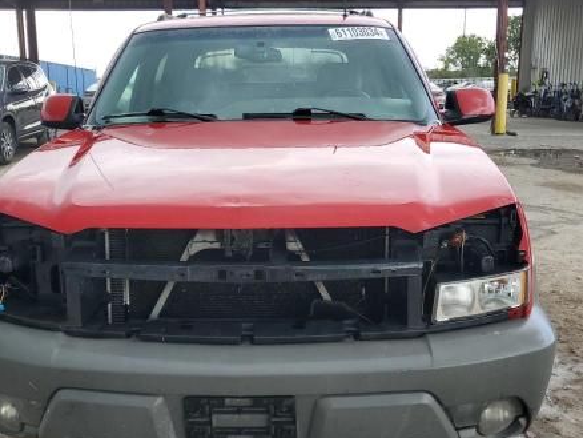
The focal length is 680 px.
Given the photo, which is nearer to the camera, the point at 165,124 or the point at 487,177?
the point at 487,177

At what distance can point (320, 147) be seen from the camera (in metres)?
2.49

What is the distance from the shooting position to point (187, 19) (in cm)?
384

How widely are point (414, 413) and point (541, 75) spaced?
26516mm

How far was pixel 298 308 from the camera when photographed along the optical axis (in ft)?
7.02

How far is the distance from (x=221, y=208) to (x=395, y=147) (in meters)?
0.87

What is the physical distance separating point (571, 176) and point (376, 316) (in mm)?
8377

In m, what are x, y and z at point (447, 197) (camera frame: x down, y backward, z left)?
(-0.06, -2.09, -0.47)

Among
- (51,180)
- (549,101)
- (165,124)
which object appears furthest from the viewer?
(549,101)

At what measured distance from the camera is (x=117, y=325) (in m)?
2.04

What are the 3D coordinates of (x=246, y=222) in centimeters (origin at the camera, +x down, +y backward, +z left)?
(1, -189, 13)

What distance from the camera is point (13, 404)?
6.57ft

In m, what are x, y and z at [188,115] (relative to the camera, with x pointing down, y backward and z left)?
(-0.47, -3.07, 0.47)

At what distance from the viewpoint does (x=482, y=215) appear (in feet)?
7.10

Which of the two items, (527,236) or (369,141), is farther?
(369,141)

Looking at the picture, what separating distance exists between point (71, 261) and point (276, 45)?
182 cm

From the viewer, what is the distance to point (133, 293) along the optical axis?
2.10 meters

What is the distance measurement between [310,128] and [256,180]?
0.84 metres

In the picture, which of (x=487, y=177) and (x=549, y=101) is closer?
(x=487, y=177)

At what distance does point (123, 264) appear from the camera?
1.96 meters

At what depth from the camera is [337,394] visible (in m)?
1.88

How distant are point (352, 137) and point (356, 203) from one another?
0.76 metres

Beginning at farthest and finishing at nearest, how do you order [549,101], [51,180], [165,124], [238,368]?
[549,101] → [165,124] → [51,180] → [238,368]
